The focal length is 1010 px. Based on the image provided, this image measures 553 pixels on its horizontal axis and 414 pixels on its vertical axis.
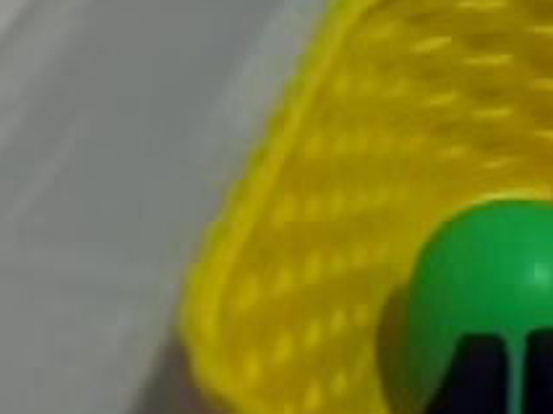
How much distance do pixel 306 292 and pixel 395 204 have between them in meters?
0.073

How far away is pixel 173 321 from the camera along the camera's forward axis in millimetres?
381

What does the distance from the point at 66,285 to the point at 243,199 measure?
0.559ft

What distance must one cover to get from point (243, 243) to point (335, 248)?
0.244 ft

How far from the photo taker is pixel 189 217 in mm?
421

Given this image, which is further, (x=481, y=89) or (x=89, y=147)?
(x=89, y=147)

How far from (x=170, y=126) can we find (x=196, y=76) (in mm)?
38

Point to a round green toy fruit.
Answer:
(512, 290)

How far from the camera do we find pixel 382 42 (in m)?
0.336

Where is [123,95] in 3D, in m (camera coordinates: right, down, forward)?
(-0.076, -0.054, 0.494)

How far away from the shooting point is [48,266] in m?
0.415

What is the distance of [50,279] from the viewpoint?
0.408 m

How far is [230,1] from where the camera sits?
539mm

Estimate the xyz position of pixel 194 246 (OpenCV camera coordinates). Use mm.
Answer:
(-33, 16, 409)

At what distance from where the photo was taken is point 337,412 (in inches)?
11.55

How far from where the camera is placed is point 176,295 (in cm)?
39.1

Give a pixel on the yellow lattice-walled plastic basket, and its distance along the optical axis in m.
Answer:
[397,108], 0.348 m
